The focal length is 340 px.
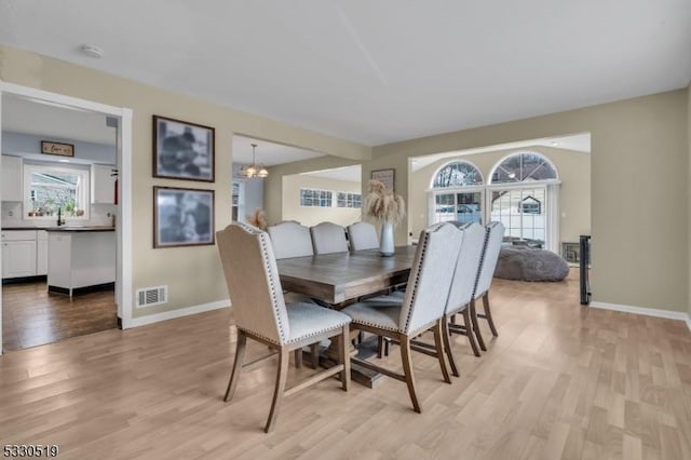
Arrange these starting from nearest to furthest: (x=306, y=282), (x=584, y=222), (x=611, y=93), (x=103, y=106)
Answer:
(x=306, y=282), (x=103, y=106), (x=611, y=93), (x=584, y=222)

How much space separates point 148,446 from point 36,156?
6122mm

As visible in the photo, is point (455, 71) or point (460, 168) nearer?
point (455, 71)

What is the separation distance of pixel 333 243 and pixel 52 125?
4.61 meters

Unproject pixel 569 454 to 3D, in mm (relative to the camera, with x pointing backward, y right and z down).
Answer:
(-1449, 963, 963)

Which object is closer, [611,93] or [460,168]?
[611,93]

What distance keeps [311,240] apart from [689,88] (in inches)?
155

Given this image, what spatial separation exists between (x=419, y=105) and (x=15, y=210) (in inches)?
260

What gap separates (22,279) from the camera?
530 centimetres

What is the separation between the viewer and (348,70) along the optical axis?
3.03 meters

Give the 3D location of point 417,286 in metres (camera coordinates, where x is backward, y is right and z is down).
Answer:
(-1.76, 0.37, 0.30)

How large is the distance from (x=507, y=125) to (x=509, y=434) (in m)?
3.99

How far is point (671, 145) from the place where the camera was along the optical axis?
137 inches

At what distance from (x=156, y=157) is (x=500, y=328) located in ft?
12.1

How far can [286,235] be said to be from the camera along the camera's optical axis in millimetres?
2836

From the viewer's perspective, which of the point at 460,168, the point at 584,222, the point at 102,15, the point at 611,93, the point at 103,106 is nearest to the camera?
the point at 102,15

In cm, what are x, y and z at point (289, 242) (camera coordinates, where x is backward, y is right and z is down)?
(-285, -47, 10)

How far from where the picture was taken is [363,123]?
185 inches

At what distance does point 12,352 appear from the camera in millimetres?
2531

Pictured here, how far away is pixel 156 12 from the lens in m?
2.17

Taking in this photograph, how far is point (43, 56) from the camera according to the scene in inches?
106

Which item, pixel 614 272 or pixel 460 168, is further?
pixel 460 168

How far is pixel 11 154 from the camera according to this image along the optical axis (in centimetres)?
528
